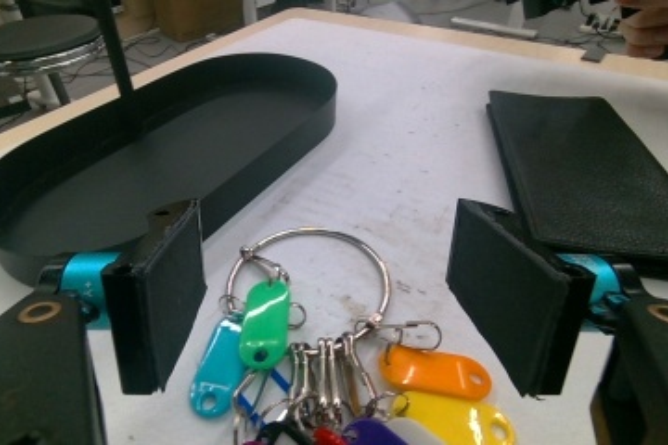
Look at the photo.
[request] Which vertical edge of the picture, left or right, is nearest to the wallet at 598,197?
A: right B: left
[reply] A
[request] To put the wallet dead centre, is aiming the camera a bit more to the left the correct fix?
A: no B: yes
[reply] A
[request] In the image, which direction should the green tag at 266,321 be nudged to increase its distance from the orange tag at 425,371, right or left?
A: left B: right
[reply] A
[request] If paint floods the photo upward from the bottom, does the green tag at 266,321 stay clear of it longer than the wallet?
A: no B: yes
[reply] A
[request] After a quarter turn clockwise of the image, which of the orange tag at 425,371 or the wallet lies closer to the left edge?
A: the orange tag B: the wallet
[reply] A
